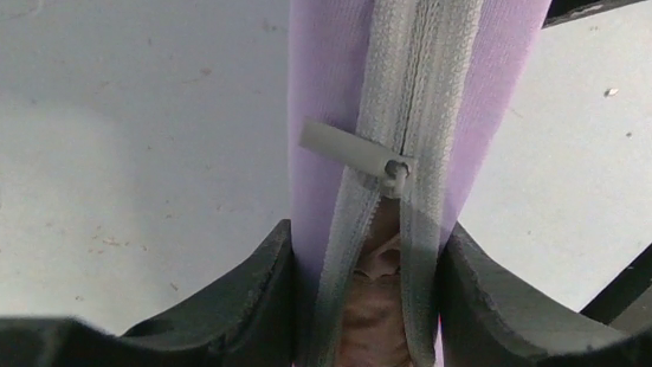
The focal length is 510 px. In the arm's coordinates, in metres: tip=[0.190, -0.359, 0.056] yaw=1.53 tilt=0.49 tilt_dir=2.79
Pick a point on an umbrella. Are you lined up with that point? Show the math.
Umbrella: pixel (368, 352)
Spot straight below the gripper: (375, 234)
Error right in the picture: about -0.009 m
Error up in the picture: about -0.002 m
Picture right, in the arm's axes = (cos(yaw), sin(yaw)) = (cos(1.53), sin(1.53)) = (0.041, 0.999)
Picture up, in the arm's axes = (-sin(yaw), cos(yaw)) = (-0.999, 0.041)
Move = error right * picture right + error up * picture up = -0.009 * (0.041, 0.999) + (-0.002) * (-0.999, 0.041) = (0.002, -0.009) m
New position = tip + move = (0.190, -0.359) + (0.002, -0.009) = (0.192, -0.368) m
Distance to move = sqrt(0.002^2 + (-0.009)^2) = 0.009 m
Lined up (within 0.02 m)? 0.009 < 0.02, so yes
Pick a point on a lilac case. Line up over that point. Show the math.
Lilac case: pixel (343, 14)
Spot straight below the gripper: (375, 234)
Error right in the picture: about -0.012 m
Error up in the picture: about 0.067 m
Picture right, in the arm's axes = (cos(yaw), sin(yaw)) = (cos(1.53), sin(1.53)) = (0.041, 0.999)
Picture up, in the arm's axes = (-sin(yaw), cos(yaw)) = (-0.999, 0.041)
Move = error right * picture right + error up * picture up = -0.012 * (0.041, 0.999) + 0.067 * (-0.999, 0.041) = (-0.067, -0.009) m
New position = tip + move = (0.190, -0.359) + (-0.067, -0.009) = (0.123, -0.368) m
Distance to move = sqrt((-0.067)^2 + (-0.009)^2) = 0.068 m
Already lined up (within 0.02 m)? 0.068 >= 0.02, so no
